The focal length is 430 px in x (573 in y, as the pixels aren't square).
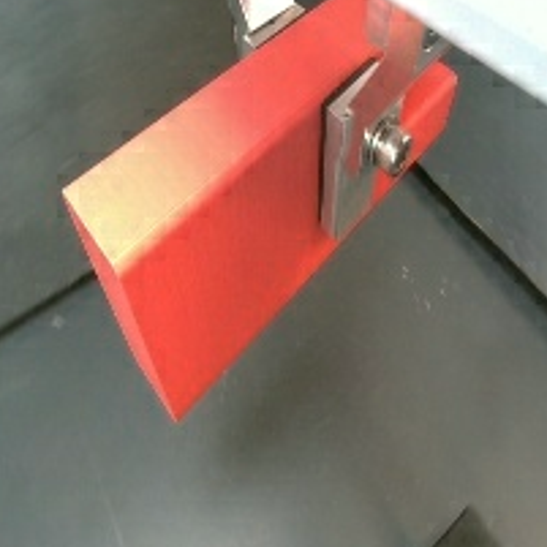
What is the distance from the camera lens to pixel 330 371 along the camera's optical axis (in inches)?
9.59

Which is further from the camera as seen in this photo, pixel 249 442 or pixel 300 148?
pixel 249 442

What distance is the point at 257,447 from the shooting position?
0.226 metres

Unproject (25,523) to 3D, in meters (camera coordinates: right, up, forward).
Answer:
(-0.122, -0.092, 0.213)

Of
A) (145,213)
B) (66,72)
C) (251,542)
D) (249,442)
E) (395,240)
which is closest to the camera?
(145,213)

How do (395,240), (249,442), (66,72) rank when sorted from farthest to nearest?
(395,240) → (66,72) → (249,442)

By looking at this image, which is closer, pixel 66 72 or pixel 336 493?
pixel 336 493

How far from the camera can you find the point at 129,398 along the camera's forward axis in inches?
9.47

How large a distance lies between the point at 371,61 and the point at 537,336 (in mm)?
200

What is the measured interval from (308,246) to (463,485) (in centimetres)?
14.4

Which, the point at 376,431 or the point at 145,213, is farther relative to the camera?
the point at 376,431

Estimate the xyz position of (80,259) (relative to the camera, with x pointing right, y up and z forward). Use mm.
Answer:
(-119, 6, 266)

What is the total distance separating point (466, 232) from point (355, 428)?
0.133m

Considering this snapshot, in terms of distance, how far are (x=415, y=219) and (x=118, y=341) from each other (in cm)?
20.2

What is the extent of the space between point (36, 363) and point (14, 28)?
0.143m

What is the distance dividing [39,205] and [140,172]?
0.624ft

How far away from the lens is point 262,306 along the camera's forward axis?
0.136 meters

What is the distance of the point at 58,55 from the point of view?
0.249 meters

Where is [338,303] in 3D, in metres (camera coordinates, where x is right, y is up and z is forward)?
(0.041, -0.014, 0.263)

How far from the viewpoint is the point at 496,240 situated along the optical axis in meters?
0.266

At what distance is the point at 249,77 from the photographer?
0.371ft

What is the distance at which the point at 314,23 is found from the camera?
124 millimetres

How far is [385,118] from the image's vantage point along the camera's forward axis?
12.0cm
